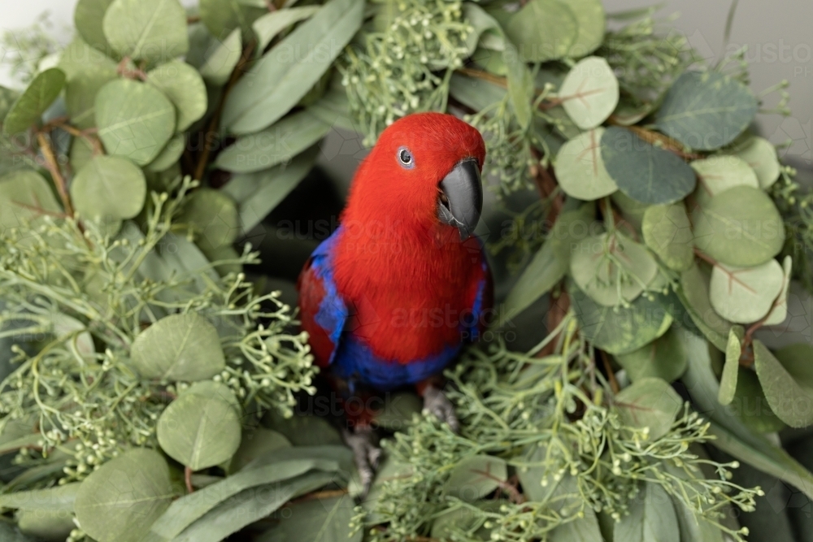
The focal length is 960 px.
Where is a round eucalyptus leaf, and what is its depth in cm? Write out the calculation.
Location: (706, 110)
Edge pixels: (656, 117), (757, 102)
Size in the image = √((757 − 656)² + (117 − 102)²) = 102 px
Real size ≈ 6.1 cm
Distance from the camera = focal length × real size ÷ size in the image = 960 × 6.1 ÷ 102 = 57.4 cm
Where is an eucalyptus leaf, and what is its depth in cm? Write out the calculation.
Location: (273, 144)
Edge pixels: (218, 166), (325, 123)
Size in the image = √((325 − 218)² + (166 − 123)²) = 115 px
Real size ≈ 7.4 cm
Distance from the camera = focal length × real size ÷ size in the image = 960 × 7.4 ÷ 115 = 61.8 cm
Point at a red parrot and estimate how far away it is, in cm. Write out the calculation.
Location: (402, 269)
Edge pixels: (363, 480), (438, 113)
Size in the image = √((438 − 363)² + (480 − 113)²) = 375 px
Real size ≈ 22.5 cm
Distance from the camera = focal length × real size ÷ size in the image = 960 × 22.5 ÷ 375 = 57.6 cm
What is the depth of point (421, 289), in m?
0.57
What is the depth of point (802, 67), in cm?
67.5
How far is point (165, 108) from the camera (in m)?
0.58
